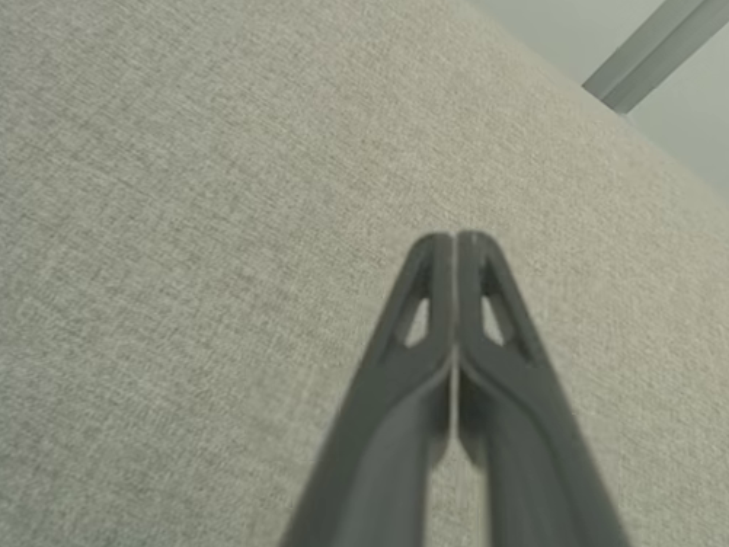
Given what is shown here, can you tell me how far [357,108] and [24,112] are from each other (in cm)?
12.1

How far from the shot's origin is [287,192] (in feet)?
0.771

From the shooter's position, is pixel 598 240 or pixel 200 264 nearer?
pixel 200 264

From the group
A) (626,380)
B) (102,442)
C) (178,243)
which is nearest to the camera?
(102,442)

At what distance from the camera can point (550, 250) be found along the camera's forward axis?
0.294 metres

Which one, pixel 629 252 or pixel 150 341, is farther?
pixel 629 252

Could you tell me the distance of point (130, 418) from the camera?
176mm

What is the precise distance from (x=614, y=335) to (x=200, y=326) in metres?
0.171

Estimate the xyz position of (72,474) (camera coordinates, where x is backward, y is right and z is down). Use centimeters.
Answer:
(-16.5, -6.4, 4.4)

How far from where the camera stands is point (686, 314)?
1.069 ft

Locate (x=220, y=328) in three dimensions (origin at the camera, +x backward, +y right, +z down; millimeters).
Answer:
(-198, -38, 14)

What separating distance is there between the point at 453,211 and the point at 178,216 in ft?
0.360

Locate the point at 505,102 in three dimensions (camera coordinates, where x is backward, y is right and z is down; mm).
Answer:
(-351, 73, -88)

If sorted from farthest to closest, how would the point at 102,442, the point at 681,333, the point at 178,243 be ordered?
1. the point at 681,333
2. the point at 178,243
3. the point at 102,442

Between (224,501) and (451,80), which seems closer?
(224,501)

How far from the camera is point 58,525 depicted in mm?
160

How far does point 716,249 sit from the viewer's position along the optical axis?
39.4cm

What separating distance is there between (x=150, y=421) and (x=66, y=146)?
82mm

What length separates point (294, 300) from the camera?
0.214 m

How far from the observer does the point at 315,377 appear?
0.671ft

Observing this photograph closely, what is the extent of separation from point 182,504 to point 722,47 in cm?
75.3

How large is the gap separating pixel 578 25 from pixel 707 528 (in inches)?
23.76

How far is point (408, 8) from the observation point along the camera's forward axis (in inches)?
14.16
